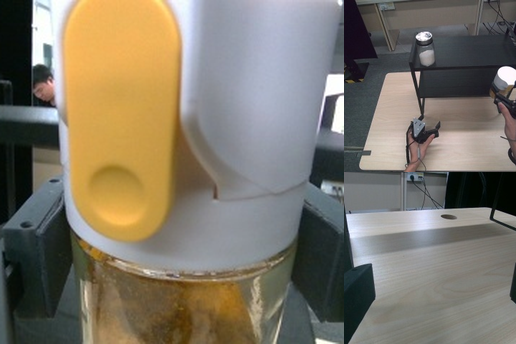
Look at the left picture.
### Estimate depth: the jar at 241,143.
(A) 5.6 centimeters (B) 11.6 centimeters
(A) 5.6 centimeters

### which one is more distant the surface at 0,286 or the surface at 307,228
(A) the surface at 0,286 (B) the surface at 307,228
(B) the surface at 307,228

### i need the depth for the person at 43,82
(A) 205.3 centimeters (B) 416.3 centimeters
(A) 205.3 centimeters

